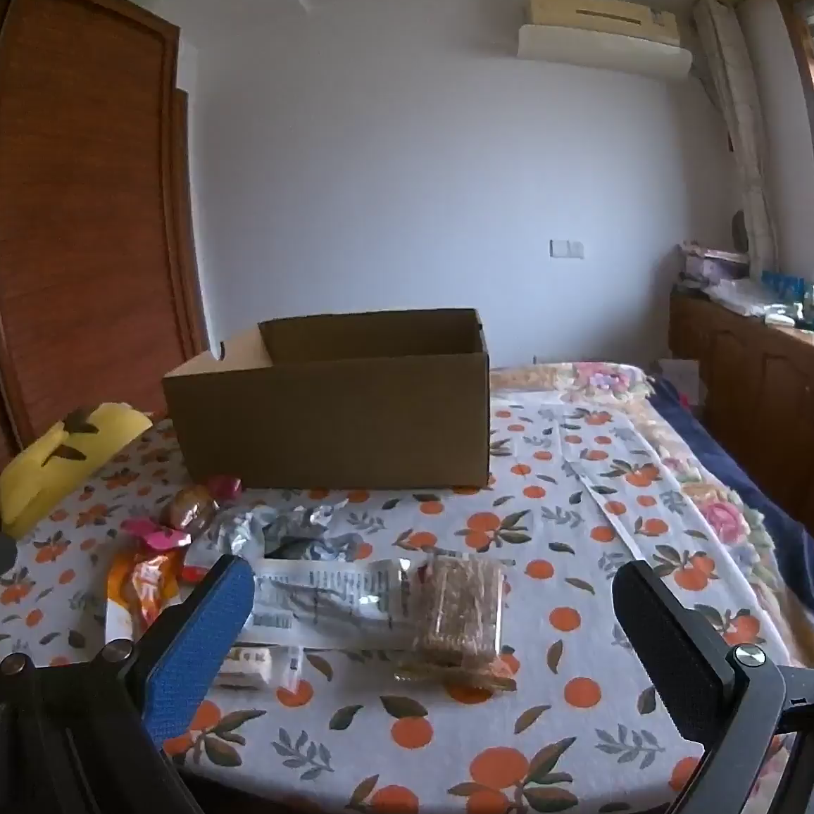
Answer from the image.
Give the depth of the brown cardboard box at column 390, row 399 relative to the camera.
Approx. 0.352 m.

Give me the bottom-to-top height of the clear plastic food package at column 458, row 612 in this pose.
Approx. 0.028 m.

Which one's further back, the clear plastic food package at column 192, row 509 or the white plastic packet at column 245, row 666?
The clear plastic food package.

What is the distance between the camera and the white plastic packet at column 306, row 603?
Approx. 0.246 m.

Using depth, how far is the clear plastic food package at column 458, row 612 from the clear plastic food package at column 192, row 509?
Approx. 0.242 m.

